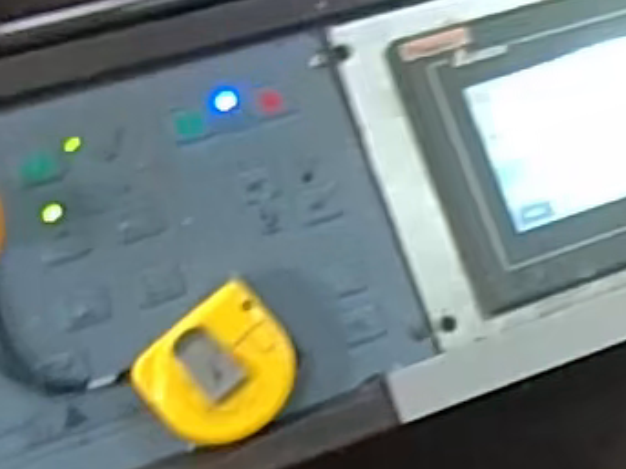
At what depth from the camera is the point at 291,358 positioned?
533 millimetres

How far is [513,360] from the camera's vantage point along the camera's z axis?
56.6 cm

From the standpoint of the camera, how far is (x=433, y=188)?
584mm

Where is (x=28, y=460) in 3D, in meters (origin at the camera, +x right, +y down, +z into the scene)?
(-0.134, 0.108, 0.532)

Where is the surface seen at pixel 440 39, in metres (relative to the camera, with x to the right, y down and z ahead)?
(0.072, -0.108, 0.588)

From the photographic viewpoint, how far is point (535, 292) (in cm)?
57.1

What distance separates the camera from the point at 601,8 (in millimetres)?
618

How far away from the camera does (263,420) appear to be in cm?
52.5

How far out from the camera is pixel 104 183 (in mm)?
561

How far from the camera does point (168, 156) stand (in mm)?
569

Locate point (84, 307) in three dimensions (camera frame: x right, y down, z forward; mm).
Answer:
(-111, 36, 546)

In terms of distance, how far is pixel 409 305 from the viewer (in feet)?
1.861

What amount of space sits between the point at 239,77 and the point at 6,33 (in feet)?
1.851
